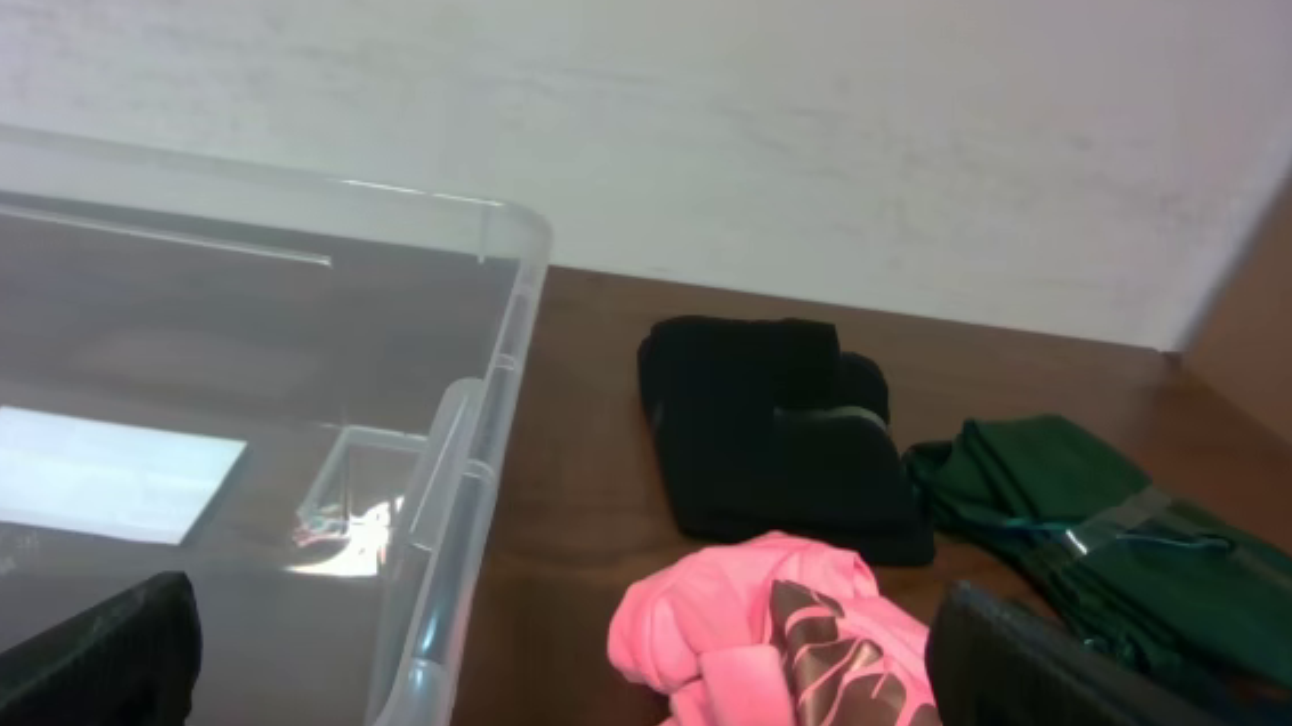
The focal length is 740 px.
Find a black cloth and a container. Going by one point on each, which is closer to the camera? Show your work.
Black cloth: at (763, 402), depth ≈ 40.1 cm
Container: at (261, 320), depth ≈ 36.2 cm
Comparison: 36.2 < 40.1
Closer to the camera: container
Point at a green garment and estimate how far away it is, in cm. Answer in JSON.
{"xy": [1169, 587], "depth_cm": 31.2}
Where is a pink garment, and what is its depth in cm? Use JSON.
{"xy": [697, 635], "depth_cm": 25.6}
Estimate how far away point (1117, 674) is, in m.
0.069
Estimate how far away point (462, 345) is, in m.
0.363
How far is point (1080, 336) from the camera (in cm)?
63.4
